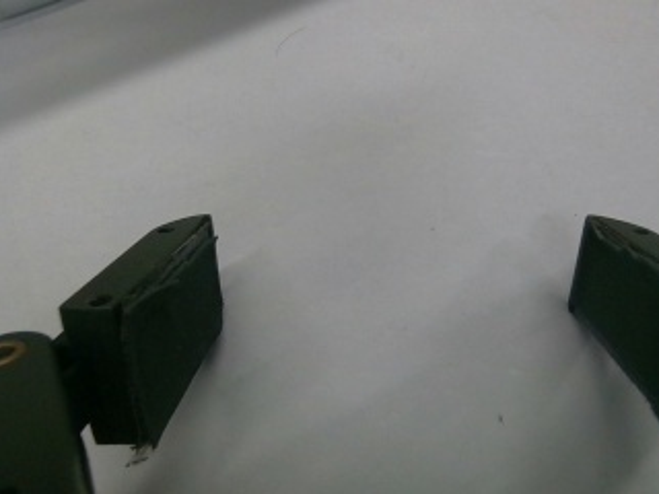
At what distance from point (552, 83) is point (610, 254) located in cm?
8.1

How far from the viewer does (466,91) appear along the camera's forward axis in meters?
0.131

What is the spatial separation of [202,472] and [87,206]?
0.242 feet

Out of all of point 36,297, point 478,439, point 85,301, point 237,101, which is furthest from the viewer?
point 237,101

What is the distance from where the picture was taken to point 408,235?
11.2 centimetres

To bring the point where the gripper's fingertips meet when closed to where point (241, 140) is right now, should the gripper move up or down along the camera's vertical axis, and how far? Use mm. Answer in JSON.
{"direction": "up", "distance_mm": 32}

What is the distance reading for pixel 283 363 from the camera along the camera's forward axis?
101 millimetres

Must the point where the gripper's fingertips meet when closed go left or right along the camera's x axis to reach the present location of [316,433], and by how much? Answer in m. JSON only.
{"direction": "left", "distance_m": 0.022}

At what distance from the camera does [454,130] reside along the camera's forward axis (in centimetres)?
12.6

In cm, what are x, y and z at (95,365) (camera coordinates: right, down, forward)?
(-3.2, 1.6, 6.4)

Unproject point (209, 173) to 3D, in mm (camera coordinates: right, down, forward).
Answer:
(-32, -20, 124)

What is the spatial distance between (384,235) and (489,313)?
32mm

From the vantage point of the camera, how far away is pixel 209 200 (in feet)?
0.396

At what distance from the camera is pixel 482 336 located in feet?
0.329

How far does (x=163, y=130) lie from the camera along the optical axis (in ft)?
0.432

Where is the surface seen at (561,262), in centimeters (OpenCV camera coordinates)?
(5.8, 0.4, 10.6)

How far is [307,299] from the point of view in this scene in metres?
0.107

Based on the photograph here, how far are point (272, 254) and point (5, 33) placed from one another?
0.121 meters

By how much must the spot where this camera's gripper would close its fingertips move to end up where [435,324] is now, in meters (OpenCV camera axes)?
(0.005, 0.016, -0.008)

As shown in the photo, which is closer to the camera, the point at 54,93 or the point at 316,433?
the point at 316,433

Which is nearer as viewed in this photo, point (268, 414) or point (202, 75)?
point (268, 414)

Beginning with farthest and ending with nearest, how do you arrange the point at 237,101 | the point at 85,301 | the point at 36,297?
the point at 237,101, the point at 36,297, the point at 85,301

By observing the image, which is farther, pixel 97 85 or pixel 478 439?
pixel 97 85

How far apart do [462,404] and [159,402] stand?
6.1 cm

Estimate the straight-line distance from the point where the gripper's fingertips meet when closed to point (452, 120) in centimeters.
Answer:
4.5

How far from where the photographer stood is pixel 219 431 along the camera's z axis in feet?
0.316

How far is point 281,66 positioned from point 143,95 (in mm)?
42
